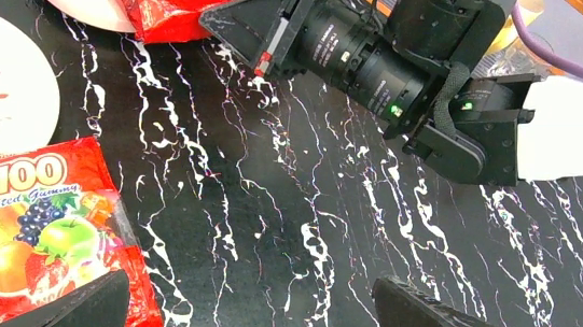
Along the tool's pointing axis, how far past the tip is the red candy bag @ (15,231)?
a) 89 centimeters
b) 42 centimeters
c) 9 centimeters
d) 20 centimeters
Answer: c
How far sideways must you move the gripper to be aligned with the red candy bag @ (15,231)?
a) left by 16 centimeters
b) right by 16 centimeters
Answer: a
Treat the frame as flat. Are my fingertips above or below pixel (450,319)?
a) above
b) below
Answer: a
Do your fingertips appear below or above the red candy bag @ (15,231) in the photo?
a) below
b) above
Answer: a
